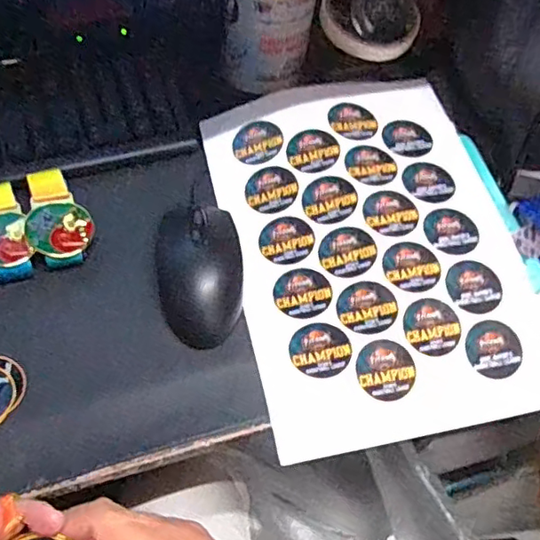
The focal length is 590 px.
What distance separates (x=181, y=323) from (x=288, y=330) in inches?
2.95

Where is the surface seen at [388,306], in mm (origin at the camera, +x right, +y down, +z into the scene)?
(83, 27, 418)

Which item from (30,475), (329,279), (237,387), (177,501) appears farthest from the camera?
(177,501)

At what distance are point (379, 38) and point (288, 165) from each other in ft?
0.50

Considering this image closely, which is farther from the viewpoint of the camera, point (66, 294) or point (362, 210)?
point (362, 210)

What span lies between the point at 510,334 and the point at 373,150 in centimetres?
17.8

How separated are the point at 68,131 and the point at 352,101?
237 millimetres

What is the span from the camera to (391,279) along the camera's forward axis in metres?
0.43

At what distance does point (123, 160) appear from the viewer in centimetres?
47.8

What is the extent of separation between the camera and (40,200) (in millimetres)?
431

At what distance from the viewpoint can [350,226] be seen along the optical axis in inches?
17.70

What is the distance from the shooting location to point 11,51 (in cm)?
49.7

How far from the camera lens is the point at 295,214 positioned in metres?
0.46

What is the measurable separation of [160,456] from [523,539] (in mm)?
480

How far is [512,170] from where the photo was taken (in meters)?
0.49

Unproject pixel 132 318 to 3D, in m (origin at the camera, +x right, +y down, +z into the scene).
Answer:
(-0.097, 0.034, 0.409)

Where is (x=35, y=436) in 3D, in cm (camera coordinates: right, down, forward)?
(-14.8, 10.5, 35.7)

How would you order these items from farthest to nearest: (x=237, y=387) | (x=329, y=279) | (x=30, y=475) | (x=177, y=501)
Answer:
(x=177, y=501)
(x=329, y=279)
(x=237, y=387)
(x=30, y=475)

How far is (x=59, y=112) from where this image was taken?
47.9 centimetres

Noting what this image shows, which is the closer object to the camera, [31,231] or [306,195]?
[31,231]

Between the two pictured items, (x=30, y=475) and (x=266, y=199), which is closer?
(x=30, y=475)

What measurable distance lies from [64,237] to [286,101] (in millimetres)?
221

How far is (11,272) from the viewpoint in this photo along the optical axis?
1.341ft
